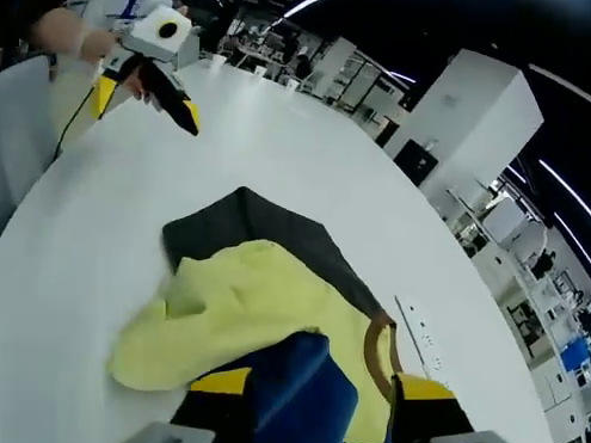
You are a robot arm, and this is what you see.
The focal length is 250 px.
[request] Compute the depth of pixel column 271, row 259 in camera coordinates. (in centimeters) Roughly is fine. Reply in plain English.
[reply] Pixel column 271, row 259 lies at roughly 29 centimeters from the camera.
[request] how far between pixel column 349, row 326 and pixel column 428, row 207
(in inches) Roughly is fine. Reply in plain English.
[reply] Pixel column 349, row 326 and pixel column 428, row 207 are 34 inches apart.
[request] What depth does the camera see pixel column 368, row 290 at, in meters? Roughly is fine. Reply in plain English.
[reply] The camera sees pixel column 368, row 290 at a depth of 0.34 meters.
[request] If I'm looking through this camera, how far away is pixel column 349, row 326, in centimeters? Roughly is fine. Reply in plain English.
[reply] Along the camera's viewing axis, pixel column 349, row 326 is 28 centimeters out.
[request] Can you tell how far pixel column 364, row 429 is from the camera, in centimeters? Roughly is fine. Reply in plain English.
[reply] From the lens, pixel column 364, row 429 is about 18 centimeters away.
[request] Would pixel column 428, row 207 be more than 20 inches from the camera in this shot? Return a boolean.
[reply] True
